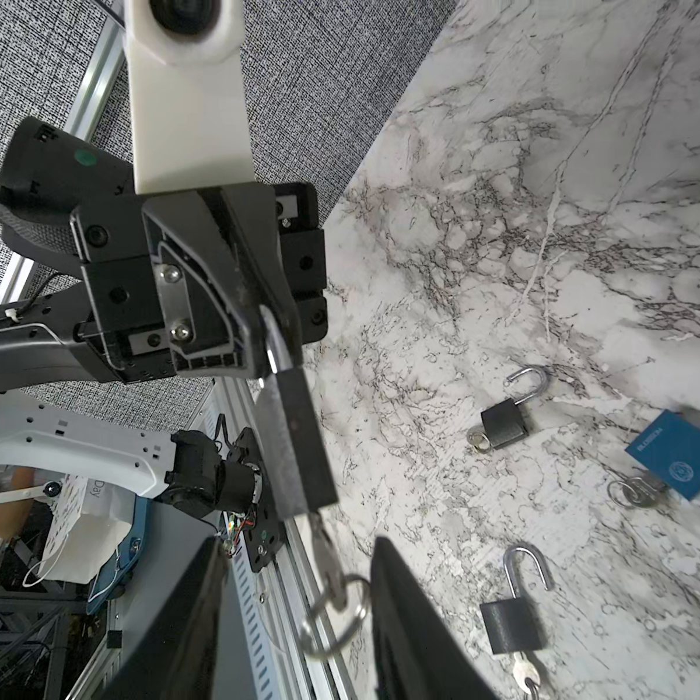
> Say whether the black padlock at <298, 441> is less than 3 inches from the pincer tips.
Yes.
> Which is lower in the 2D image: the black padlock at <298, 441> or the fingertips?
The fingertips.
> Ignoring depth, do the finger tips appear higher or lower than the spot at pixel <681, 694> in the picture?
Higher.
